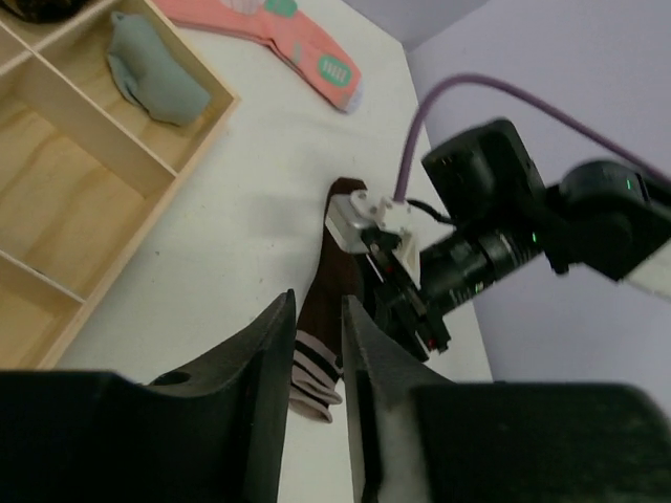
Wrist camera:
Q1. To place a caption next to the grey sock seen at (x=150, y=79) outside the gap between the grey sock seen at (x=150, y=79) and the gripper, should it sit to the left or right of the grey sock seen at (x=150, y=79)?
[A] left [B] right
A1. A

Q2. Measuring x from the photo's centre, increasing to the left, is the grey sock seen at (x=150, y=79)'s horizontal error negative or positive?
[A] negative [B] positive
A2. B

